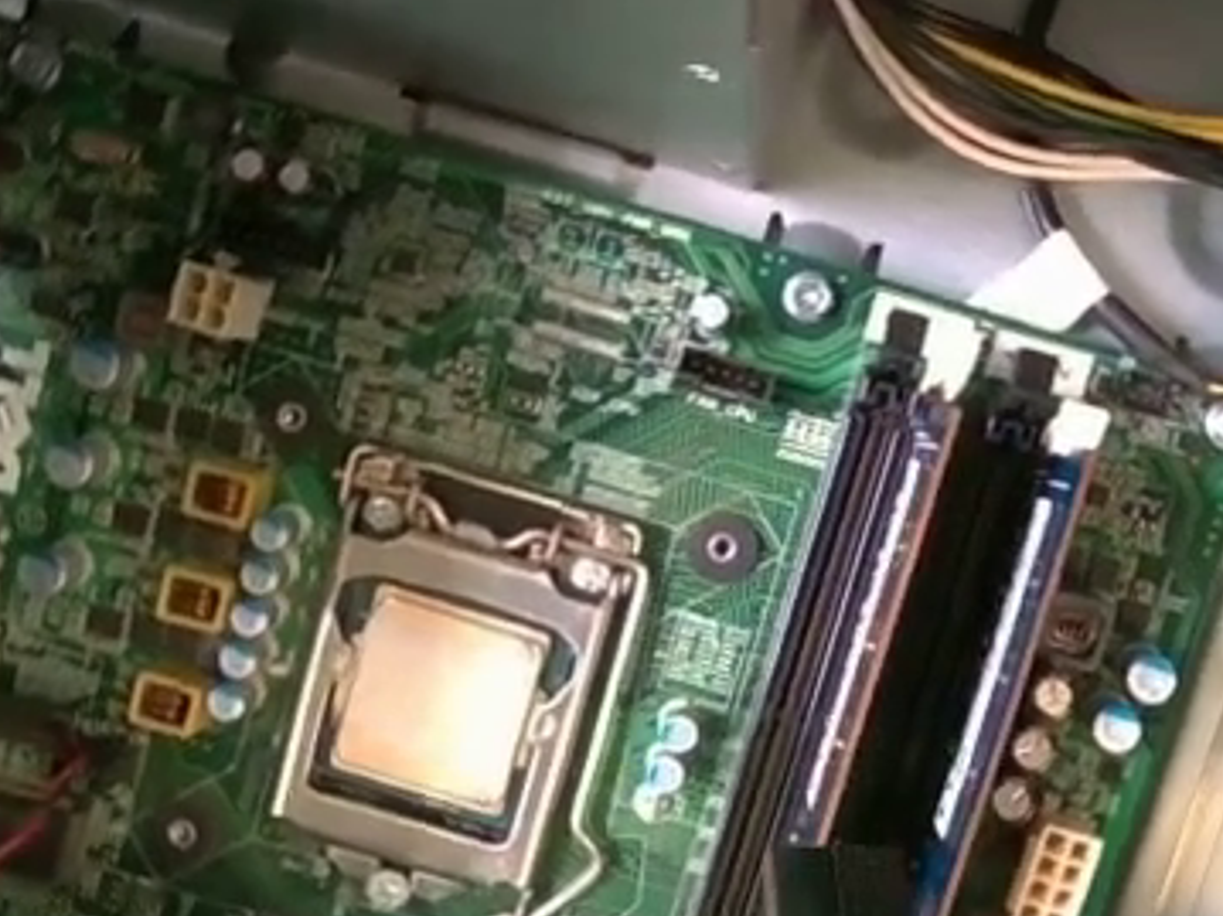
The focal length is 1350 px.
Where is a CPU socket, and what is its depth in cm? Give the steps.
Position in the image: (478, 618)
Endpoints: (413, 866), (507, 489)
Size in pixels = √((507 − 413)² + (866 − 489)²) = 389 px
Actual size ≈ 6.6 cm
Depth = focal length × actual size / size in pixels = 1350 × 6.6 / 389 = 22.9 cm
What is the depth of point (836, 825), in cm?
21.5
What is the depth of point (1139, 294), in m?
0.229
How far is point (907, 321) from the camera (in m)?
0.202
